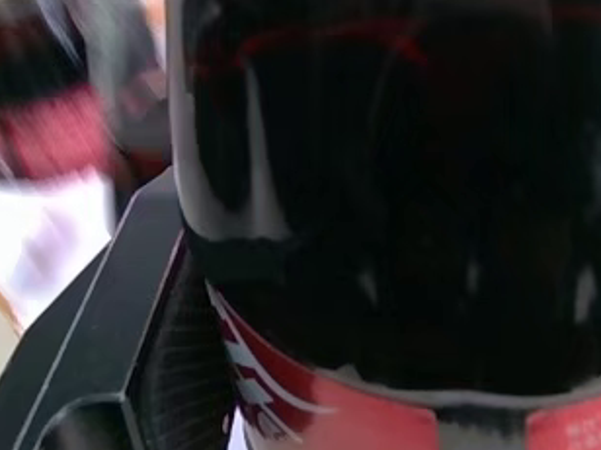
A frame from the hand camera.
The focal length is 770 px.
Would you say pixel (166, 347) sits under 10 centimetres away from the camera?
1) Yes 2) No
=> 1
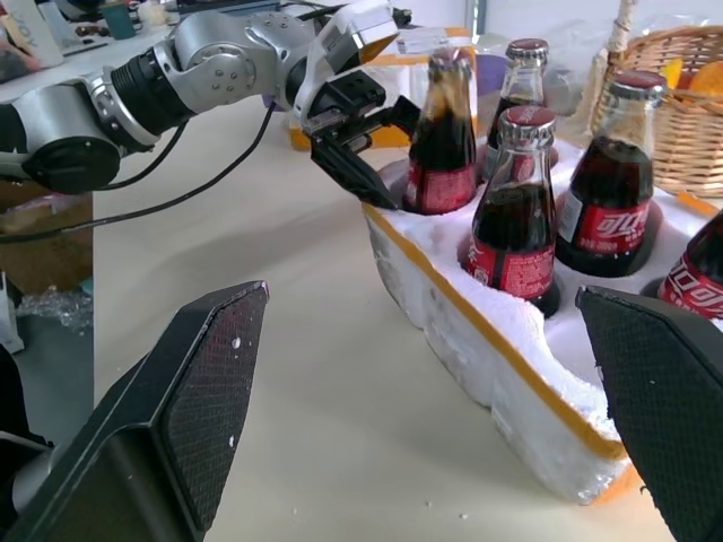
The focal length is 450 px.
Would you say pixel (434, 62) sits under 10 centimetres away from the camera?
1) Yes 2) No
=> 2
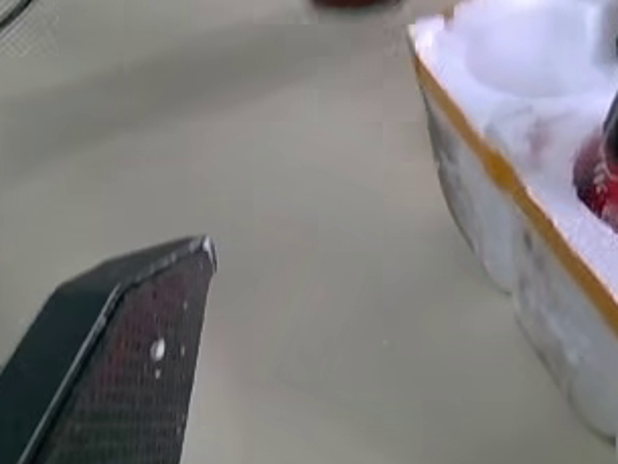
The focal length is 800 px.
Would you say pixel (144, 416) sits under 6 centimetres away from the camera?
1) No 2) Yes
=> 1
